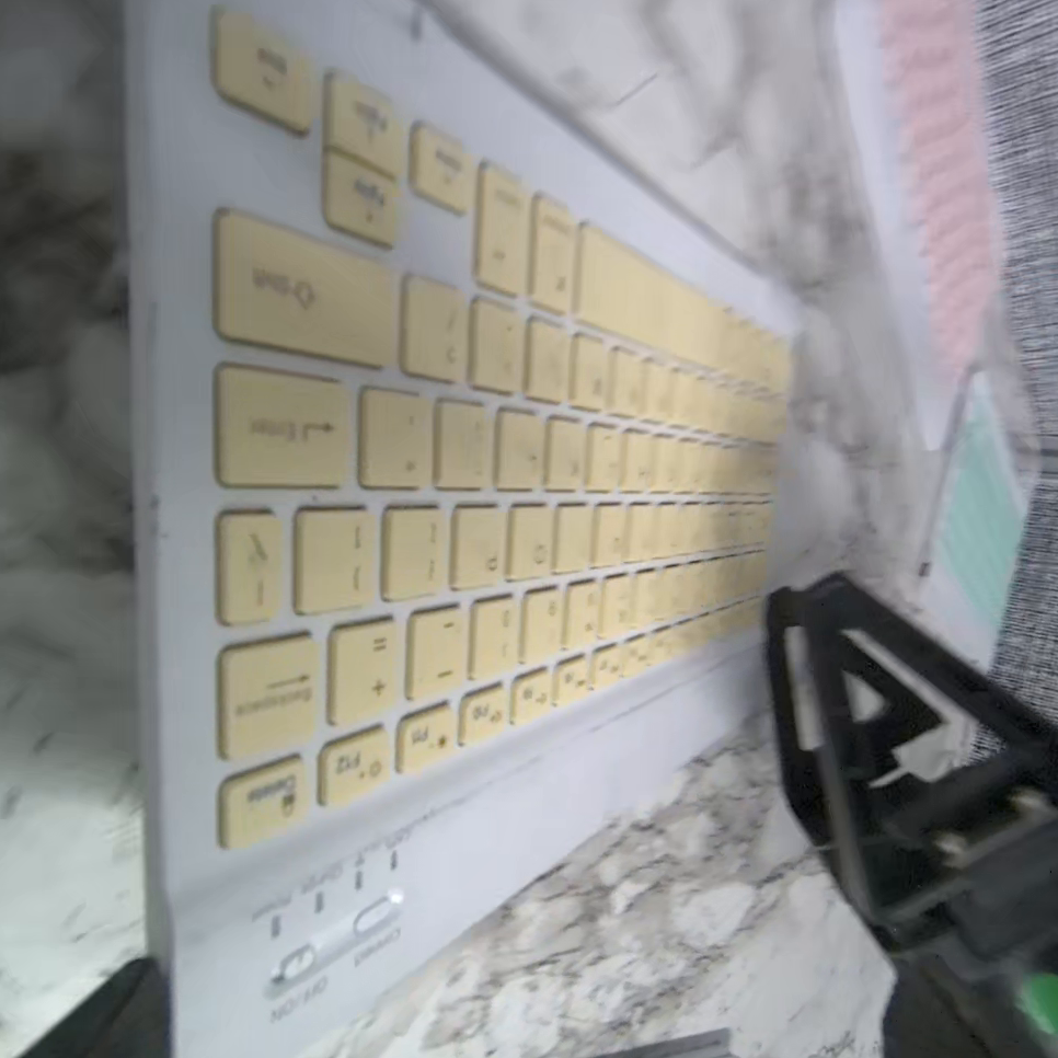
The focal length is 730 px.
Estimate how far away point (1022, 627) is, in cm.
71.9
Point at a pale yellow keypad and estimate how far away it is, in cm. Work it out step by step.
Position in the image: (267, 671)
Edge pixels: (268, 641), (268, 751)
Apparent size = 751 - 641 = 110 px
Real size ≈ 1.8 cm
Distance = focal length × real size / apparent size = 730 × 1.8 / 110 = 11.9 cm
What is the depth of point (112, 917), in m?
0.126
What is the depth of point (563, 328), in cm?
18.1
